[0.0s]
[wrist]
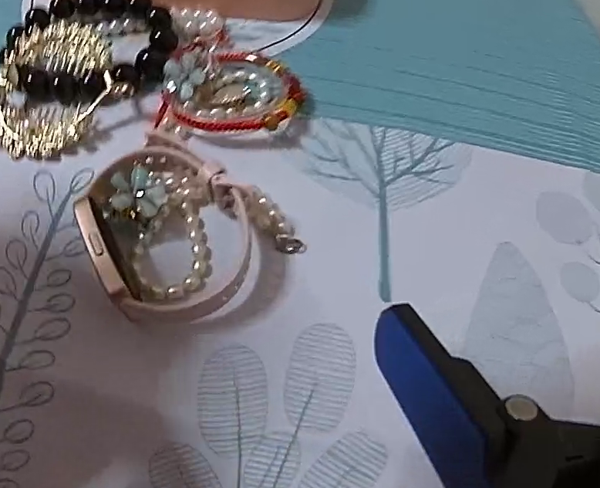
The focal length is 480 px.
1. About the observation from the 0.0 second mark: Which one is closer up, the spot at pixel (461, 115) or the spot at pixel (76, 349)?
The spot at pixel (76, 349)
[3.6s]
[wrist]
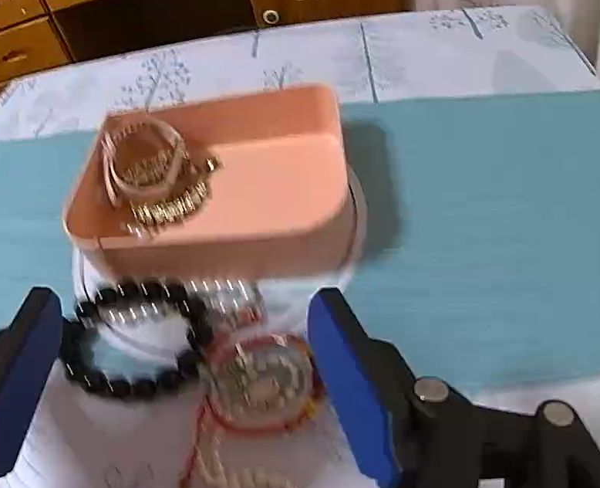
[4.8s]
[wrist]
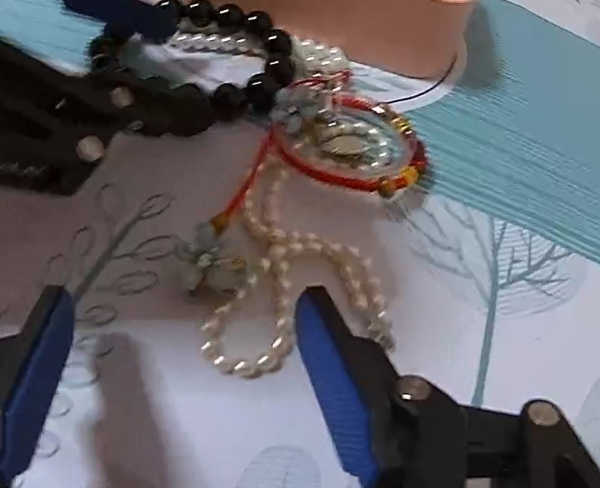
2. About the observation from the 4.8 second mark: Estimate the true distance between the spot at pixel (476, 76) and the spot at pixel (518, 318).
14.5 centimetres
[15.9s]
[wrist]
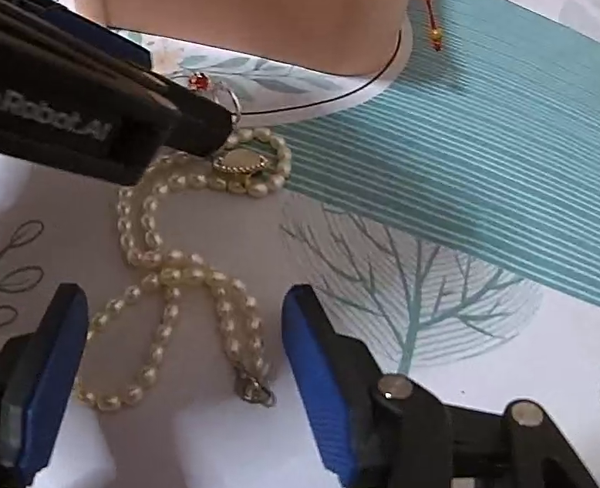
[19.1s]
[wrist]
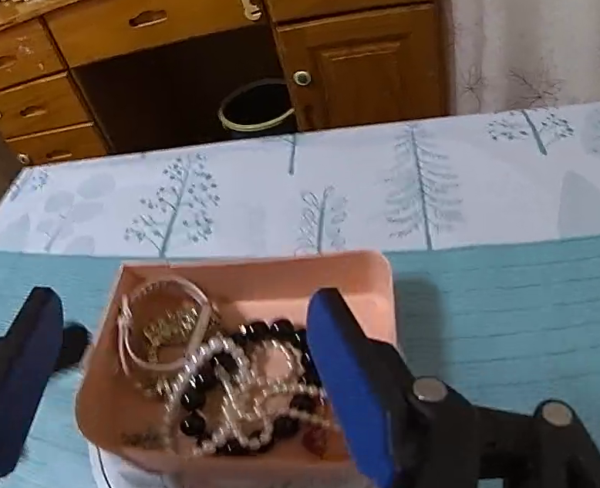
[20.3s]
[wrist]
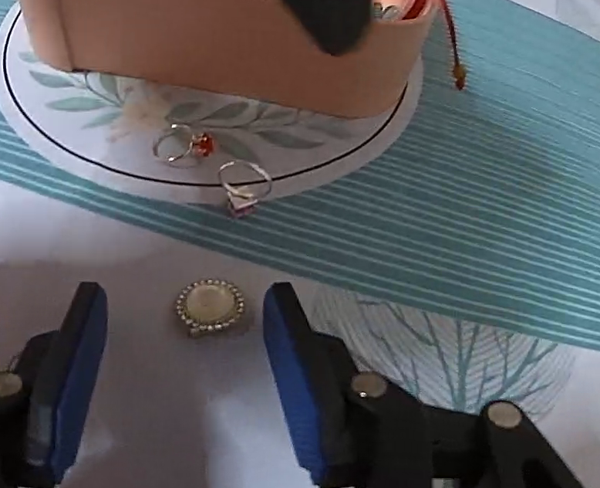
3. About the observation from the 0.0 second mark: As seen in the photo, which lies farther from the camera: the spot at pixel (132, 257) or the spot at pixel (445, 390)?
The spot at pixel (132, 257)
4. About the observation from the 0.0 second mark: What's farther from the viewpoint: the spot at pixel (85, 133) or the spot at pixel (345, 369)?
The spot at pixel (85, 133)
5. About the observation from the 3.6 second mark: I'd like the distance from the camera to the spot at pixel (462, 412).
8.2 centimetres
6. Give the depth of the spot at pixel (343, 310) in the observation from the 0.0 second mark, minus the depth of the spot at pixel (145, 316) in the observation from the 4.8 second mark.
3.4 centimetres
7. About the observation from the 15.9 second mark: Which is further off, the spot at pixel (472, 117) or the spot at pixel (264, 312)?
The spot at pixel (472, 117)
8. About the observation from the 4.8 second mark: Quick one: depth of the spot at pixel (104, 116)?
12.6 centimetres
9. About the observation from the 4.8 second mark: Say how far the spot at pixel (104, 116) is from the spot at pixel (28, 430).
9.2 centimetres
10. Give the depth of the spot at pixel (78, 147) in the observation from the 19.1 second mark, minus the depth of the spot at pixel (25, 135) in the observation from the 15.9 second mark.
107.9 centimetres
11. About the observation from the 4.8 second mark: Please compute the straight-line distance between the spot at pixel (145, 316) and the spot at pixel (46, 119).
6.6 centimetres
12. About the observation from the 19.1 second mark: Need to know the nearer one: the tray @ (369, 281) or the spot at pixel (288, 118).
The tray @ (369, 281)
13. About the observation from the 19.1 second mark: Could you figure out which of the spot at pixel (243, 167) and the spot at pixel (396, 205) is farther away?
The spot at pixel (243, 167)
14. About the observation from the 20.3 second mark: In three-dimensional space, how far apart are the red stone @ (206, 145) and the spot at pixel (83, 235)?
5.3 centimetres
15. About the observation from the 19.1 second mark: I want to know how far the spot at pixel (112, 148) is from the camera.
116.8 centimetres
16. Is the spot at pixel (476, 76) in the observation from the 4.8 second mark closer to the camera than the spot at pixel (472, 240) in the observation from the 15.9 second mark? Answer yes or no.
No
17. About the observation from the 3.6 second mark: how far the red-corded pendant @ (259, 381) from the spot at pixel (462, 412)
17.2 centimetres
